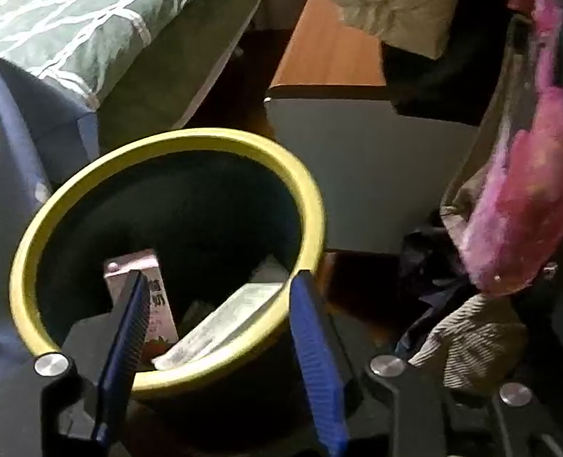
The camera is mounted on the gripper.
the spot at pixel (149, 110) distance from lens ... 104.8 cm
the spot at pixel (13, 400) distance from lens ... 6.1 cm
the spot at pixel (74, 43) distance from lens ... 84.7 cm
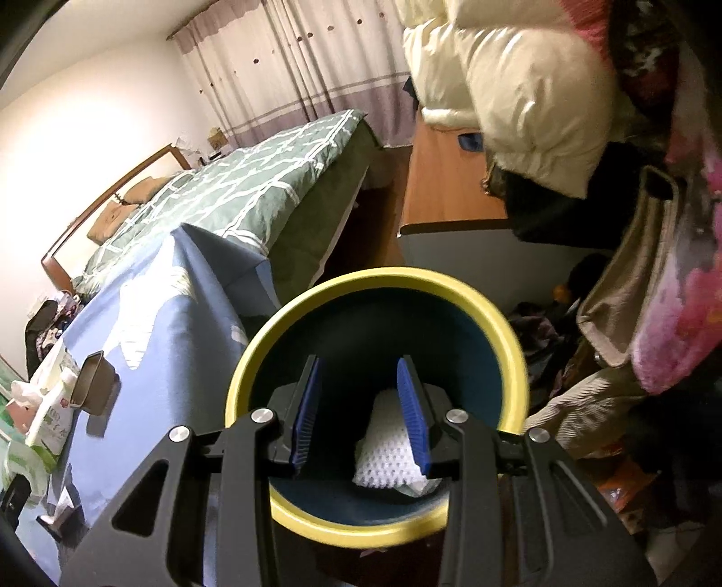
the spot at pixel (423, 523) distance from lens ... 10.9 cm
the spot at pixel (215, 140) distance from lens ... 272.5 cm
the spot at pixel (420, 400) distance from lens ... 8.5 cm
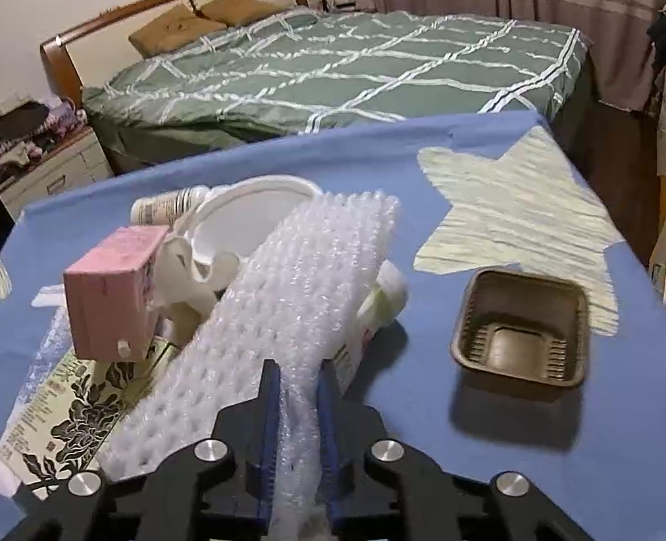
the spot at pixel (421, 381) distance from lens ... 20.3 cm
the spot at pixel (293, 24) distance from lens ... 204.9 cm
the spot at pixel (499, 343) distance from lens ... 21.0 cm
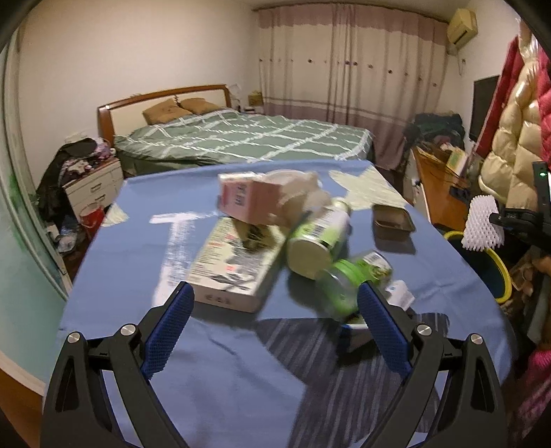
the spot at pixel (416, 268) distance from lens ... 25.1 cm
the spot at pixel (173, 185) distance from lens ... 41.3 cm
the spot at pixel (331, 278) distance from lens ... 18.3 cm
